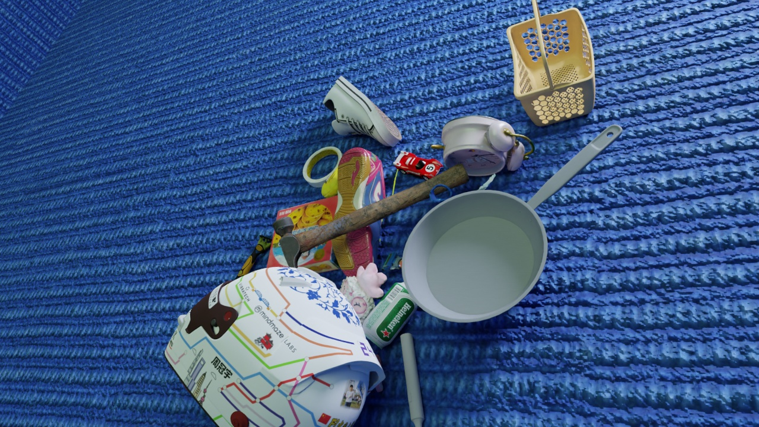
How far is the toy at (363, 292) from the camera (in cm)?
87.9
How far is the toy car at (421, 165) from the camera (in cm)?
100.5
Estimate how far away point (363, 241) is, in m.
0.920
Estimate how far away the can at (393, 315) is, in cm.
83.7
